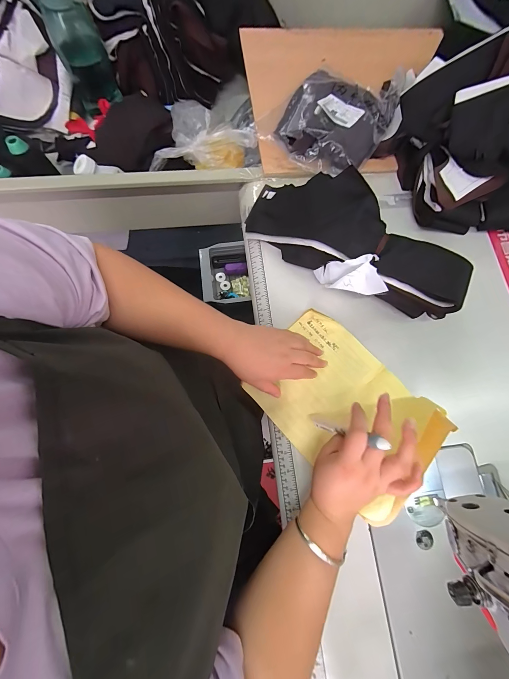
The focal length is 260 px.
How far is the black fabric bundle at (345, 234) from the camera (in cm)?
42.9
